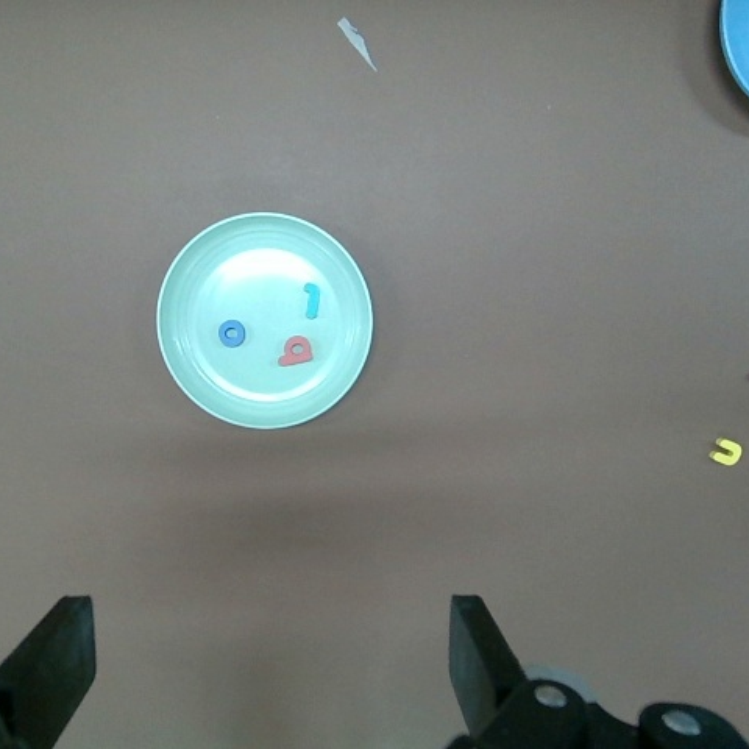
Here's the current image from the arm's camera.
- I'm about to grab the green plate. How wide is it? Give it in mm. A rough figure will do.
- Around 199 mm across.
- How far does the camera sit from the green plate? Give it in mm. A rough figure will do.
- Roughly 567 mm.
